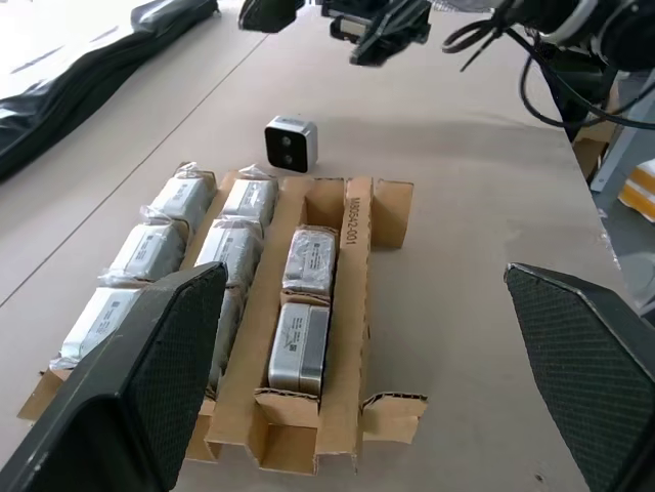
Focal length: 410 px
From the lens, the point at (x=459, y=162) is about 35.4 cm away.
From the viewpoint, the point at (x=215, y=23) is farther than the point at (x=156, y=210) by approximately 40.8 cm.
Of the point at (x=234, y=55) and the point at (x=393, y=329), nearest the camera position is the point at (x=393, y=329).
